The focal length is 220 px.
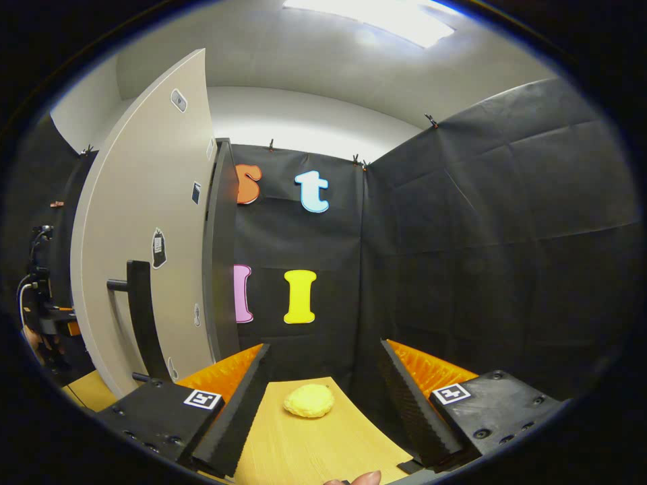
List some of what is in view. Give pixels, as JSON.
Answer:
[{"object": "wooden table", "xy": [306, 444]}]

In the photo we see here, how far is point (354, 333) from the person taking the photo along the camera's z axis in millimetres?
1037

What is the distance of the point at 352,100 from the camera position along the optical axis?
4.996 ft

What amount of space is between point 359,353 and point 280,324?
0.455 metres

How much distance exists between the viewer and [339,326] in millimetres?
1016

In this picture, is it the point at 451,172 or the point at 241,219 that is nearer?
the point at 451,172

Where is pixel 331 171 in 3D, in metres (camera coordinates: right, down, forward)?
(0.043, -0.443, 1.134)

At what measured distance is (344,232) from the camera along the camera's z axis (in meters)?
1.093

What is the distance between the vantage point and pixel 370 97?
1.463 m

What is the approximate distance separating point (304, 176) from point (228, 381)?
108.2cm

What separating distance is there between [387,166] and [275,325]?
3.295 ft

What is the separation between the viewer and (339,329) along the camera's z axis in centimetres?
101.4

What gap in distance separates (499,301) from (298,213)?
908mm

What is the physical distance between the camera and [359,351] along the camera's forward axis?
98.6 centimetres

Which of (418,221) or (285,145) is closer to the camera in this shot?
(418,221)

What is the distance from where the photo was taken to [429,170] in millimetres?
710

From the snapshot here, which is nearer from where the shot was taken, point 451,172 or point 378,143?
point 451,172

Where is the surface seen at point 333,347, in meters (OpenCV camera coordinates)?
(0.055, 0.611, 0.990)
